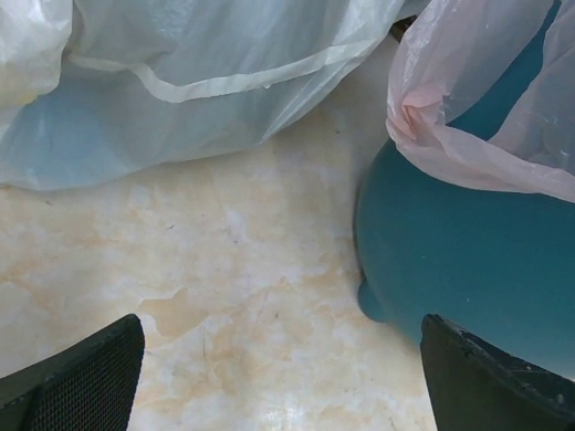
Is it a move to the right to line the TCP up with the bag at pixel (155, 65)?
no

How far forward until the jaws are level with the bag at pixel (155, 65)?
about 4.2 in

